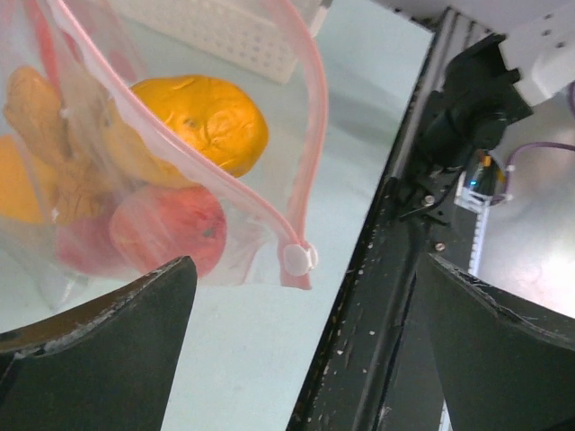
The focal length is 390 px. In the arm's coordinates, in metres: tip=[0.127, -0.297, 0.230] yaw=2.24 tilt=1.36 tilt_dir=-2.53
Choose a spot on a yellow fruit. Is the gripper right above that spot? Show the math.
Yellow fruit: at (204, 108)
Going straight down, the gripper lands at: (241, 350)
Gap right in the picture ≈ -0.048 m
Gap up in the picture ≈ 0.085 m
Picture right, in the arm's axes = (cos(yaw), sin(yaw)) = (cos(2.24), sin(2.24)) = (-0.620, 0.784)
Picture up, in the arm's axes = (-sin(yaw), cos(yaw)) = (-0.784, -0.620)
Move = gap right · picture right + gap up · picture up = -0.048 · (-0.620, 0.784) + 0.085 · (-0.784, -0.620) = (-0.037, -0.090) m
New position = tip + move = (0.127, -0.297) + (-0.037, -0.090) = (0.090, -0.387) m
Distance to move = √((-0.037)² + (-0.090)²) = 0.097 m
Lined up (within 0.02 m)? 0.097 ≥ 0.02, so no
